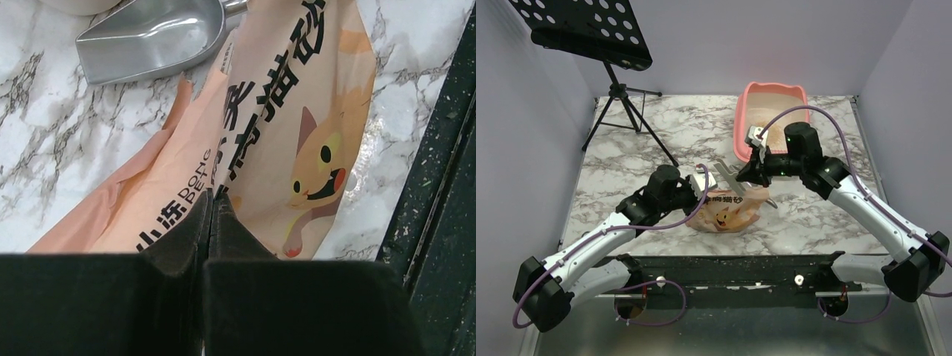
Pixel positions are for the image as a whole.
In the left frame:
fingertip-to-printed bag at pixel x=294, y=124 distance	5.6 cm
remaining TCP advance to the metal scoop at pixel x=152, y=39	21.9 cm
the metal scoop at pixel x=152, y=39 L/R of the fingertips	Left
